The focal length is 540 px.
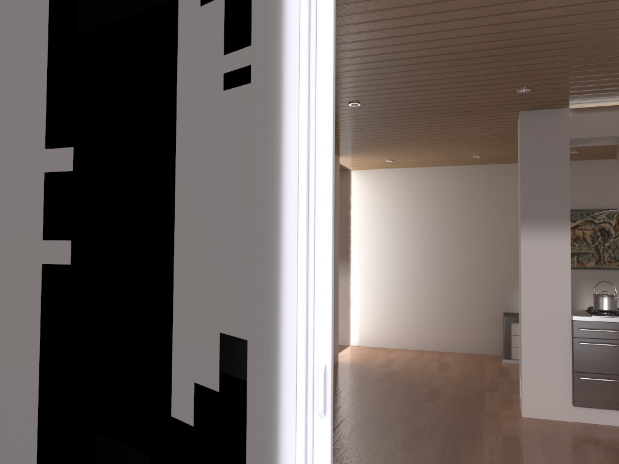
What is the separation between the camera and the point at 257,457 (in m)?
1.77

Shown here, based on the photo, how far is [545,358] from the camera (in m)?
4.65

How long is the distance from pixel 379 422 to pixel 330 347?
3074mm

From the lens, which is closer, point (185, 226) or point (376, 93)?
point (185, 226)

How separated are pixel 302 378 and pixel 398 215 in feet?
21.3

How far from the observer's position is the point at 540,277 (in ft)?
15.4

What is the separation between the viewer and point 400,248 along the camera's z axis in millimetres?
8023

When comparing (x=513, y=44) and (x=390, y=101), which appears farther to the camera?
(x=390, y=101)

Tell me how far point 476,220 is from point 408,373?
102 inches

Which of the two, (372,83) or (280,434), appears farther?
(372,83)

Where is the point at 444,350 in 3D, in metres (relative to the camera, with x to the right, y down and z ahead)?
(1.96, 1.71, 7.76)

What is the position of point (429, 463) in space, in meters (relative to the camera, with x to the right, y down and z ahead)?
(0.82, 1.57, 3.64)

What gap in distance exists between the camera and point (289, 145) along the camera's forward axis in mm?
1776

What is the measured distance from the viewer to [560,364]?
181 inches

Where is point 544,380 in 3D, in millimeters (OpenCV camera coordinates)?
(2040, 1291, 4644)

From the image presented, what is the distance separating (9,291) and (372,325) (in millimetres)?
6458

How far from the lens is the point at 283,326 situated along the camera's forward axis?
1.76 m

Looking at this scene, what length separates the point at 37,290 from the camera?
82.3 inches

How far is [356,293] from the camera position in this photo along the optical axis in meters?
8.21

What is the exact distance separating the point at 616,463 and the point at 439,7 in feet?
10.6

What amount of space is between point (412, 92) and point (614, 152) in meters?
3.87

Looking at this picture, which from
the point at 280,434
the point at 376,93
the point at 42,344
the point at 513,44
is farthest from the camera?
the point at 376,93

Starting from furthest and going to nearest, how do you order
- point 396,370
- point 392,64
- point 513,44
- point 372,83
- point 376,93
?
point 396,370 > point 376,93 > point 372,83 > point 392,64 > point 513,44
